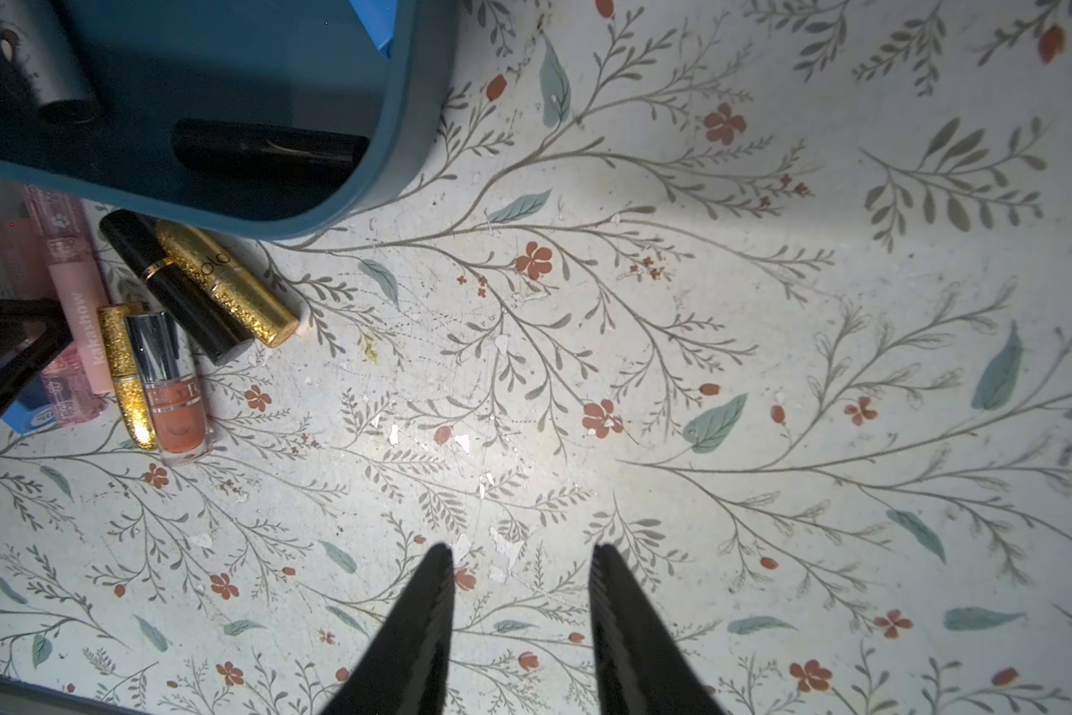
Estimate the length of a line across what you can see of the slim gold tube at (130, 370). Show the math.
True size ≈ 7.0 cm
Endpoints: (119, 305), (143, 448)
Apparent size = √((143 - 119)² + (448 - 305)²) = 145 px
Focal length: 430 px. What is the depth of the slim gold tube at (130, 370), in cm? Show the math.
Depth = focal length × true size / apparent size = 430 × 7.0 / 145 = 20.8 cm
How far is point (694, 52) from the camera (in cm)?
16.5
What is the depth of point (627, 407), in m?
0.199
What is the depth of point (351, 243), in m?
0.201
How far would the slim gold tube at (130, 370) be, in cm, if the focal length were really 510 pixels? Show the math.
Depth = focal length × true size / apparent size = 510 × 7.0 / 145 = 24.6 cm
